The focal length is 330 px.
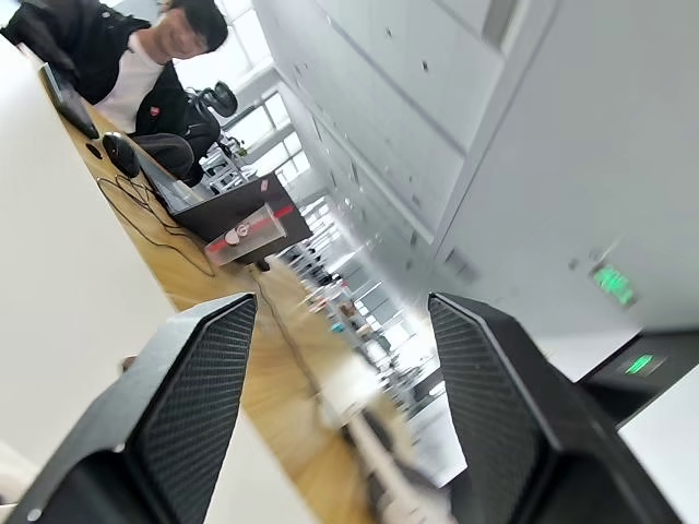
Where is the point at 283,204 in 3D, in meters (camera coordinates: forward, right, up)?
(0.747, -0.143, 0.172)

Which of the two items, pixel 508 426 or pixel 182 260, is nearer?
pixel 508 426

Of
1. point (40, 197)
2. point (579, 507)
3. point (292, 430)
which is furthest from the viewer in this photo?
point (292, 430)

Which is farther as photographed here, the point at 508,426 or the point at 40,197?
the point at 40,197

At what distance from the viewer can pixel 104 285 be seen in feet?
1.11

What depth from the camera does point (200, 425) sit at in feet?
0.23

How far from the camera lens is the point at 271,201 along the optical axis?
731 mm

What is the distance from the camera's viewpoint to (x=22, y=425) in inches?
7.36

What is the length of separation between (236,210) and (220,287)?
180 millimetres

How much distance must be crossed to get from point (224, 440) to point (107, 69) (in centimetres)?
124.8

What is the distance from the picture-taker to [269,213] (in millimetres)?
730

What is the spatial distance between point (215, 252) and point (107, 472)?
0.74m

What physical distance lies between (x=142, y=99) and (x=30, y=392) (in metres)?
1.09

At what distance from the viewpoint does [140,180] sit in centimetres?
65.8

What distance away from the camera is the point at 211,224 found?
2.387 ft

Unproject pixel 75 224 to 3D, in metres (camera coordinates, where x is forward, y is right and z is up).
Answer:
(0.364, -0.297, 0.062)

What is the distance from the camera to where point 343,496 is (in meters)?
0.48

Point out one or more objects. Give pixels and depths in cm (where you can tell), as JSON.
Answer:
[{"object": "green sign", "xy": [612, 282]}, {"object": "dark laptop", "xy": [235, 218], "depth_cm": 73.7}]
